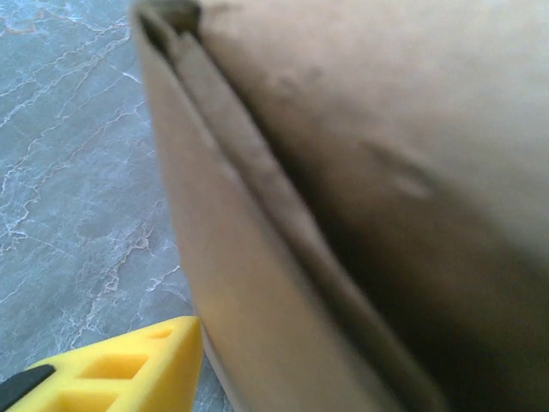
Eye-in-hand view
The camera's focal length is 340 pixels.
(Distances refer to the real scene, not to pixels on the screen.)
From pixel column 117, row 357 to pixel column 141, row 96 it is 15.9 cm.
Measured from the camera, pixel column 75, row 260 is 15.2 cm away.
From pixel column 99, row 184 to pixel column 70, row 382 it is 12.6 cm.
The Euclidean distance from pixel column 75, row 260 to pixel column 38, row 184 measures 4.1 cm.
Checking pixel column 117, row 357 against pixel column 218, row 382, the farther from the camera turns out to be pixel column 218, row 382.
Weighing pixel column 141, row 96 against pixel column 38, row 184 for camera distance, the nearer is pixel column 38, row 184.
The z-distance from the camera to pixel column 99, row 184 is 16.7 cm.
